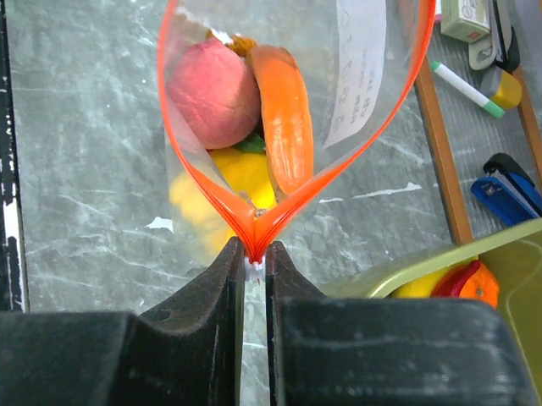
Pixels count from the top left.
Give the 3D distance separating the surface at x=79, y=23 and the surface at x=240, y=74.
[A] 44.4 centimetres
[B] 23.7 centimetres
B
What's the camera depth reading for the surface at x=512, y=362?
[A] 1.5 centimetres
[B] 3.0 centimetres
B
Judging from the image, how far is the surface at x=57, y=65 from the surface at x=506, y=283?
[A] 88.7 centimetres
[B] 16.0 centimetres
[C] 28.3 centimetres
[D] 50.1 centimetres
D
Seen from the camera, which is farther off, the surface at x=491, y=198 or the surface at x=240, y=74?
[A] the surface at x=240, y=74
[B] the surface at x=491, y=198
B
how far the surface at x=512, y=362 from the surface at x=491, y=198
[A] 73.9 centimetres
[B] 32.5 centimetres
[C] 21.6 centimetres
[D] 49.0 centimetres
D
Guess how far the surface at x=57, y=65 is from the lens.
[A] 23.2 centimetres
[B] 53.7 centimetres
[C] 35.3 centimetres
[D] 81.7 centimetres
C
